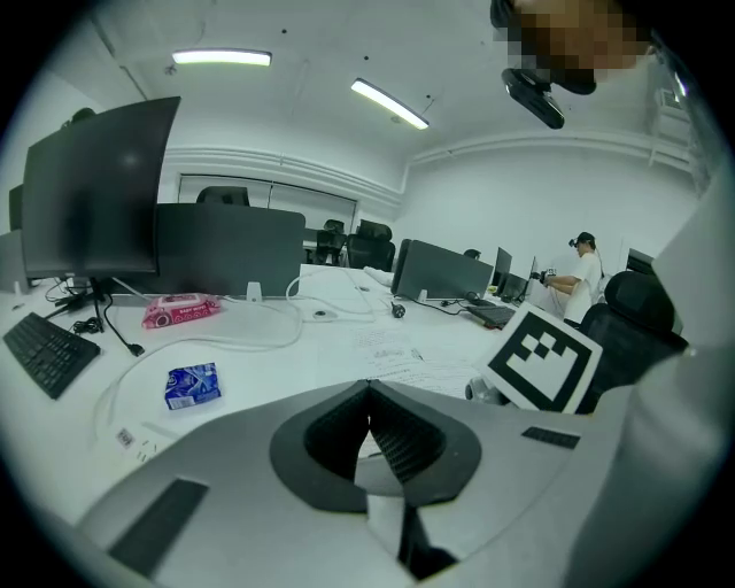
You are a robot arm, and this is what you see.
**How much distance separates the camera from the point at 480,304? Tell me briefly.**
The point at 480,304 appears at a camera distance of 90.0 centimetres.

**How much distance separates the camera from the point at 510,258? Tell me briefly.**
The point at 510,258 appears at a camera distance of 154.1 centimetres.

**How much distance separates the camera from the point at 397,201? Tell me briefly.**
The point at 397,201 appears at a camera distance of 347.6 centimetres.

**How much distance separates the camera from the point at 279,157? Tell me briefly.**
The point at 279,157 appears at a camera distance of 209.4 centimetres.

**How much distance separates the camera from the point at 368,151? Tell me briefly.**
The point at 368,151 appears at a camera distance of 264.6 centimetres.

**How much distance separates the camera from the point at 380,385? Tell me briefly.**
The point at 380,385 appears at a camera distance of 9.7 centimetres.

